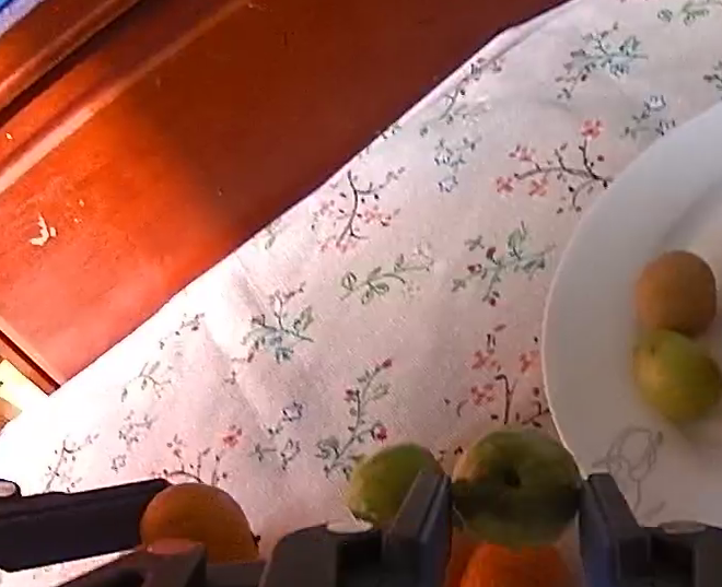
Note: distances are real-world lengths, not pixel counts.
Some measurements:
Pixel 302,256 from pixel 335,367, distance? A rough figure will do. 80 mm
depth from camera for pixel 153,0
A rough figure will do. 363 mm
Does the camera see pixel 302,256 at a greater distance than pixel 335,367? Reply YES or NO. YES
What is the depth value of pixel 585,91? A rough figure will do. 360 mm
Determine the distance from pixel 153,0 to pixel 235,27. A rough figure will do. 44 mm
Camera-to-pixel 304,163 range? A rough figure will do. 434 mm
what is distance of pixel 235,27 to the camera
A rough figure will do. 384 mm
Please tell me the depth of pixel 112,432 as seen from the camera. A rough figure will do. 387 mm
